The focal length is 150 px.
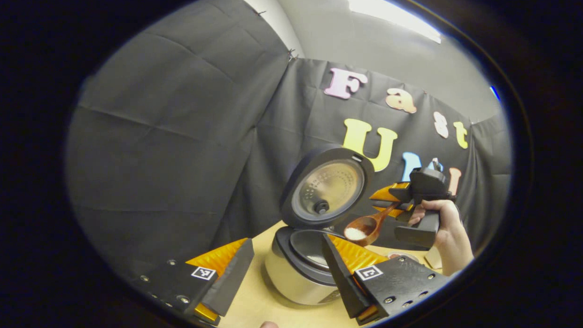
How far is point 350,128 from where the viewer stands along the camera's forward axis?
92.9 cm

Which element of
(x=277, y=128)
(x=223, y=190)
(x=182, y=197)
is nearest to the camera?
(x=182, y=197)

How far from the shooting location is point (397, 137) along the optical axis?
842 millimetres

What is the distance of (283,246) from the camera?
0.29 metres

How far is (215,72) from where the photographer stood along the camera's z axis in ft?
1.86

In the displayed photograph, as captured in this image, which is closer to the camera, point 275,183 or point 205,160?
point 205,160

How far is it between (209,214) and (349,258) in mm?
870

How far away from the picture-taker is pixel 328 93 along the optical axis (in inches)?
40.59

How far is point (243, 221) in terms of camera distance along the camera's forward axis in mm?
1007

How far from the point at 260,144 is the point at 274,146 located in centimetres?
10.7

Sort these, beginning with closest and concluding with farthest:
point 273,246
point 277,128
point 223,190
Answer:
1. point 273,246
2. point 223,190
3. point 277,128

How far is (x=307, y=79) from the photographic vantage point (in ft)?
3.51

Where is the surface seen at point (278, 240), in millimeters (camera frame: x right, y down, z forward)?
(-30, 207, 313)

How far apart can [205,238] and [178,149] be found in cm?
61.7

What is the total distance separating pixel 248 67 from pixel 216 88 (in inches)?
12.35

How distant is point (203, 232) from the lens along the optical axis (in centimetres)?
69.4

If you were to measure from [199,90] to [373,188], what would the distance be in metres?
1.15

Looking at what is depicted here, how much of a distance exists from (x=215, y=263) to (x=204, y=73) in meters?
0.81

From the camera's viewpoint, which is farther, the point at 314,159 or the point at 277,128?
the point at 277,128

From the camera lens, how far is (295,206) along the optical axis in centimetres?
38.5

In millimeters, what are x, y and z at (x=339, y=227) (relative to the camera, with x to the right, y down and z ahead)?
(312, 466, 858)

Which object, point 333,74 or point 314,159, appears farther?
point 333,74

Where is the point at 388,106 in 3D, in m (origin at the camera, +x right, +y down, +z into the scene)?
(0.739, -0.492, 0.889)
